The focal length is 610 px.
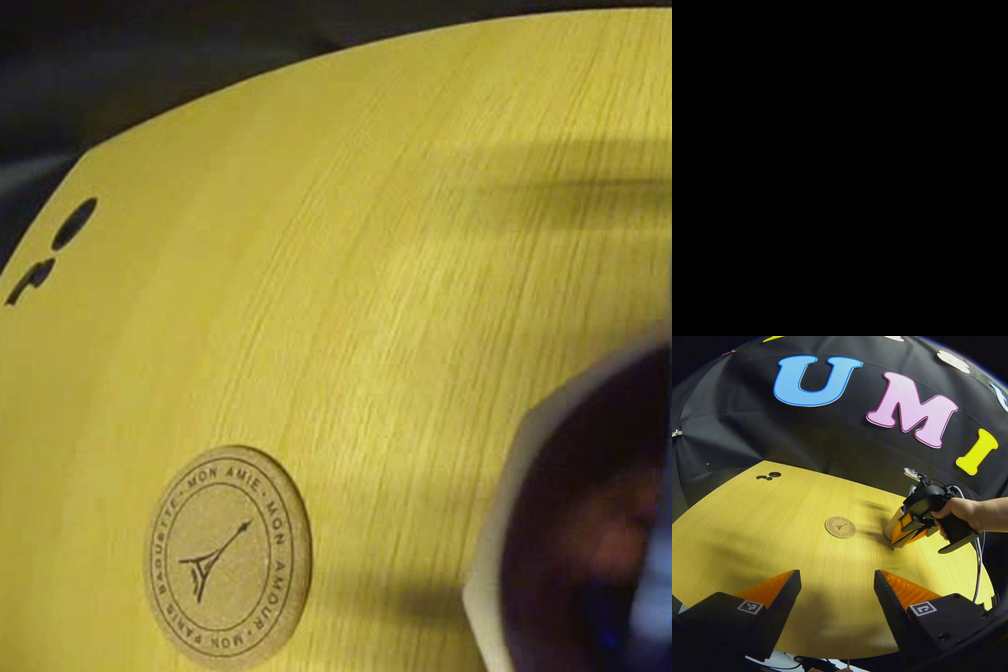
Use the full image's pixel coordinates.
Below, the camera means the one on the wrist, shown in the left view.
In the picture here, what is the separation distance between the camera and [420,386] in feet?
0.658

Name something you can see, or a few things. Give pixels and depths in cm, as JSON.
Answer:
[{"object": "coaster", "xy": [227, 557], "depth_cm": 21.3}, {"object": "table", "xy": [331, 248], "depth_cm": 26.3}]

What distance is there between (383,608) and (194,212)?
10.82 inches

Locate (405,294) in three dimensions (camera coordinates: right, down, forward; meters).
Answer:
(0.026, -0.017, 0.226)

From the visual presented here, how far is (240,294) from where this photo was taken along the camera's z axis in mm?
281

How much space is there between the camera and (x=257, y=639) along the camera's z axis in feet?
0.623

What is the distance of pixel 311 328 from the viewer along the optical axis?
243mm

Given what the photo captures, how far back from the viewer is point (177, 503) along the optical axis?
9.47 inches

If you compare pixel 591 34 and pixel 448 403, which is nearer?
pixel 448 403

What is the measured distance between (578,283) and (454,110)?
0.467 ft

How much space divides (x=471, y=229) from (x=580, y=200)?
4.3cm

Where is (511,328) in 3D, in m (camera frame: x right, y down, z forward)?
(0.058, -0.003, 0.193)

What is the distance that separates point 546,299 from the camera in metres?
0.192

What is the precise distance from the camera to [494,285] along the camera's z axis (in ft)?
0.677

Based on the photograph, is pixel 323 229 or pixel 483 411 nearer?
pixel 483 411

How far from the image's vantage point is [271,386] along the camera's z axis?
0.239 m

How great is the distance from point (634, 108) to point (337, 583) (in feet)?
0.797
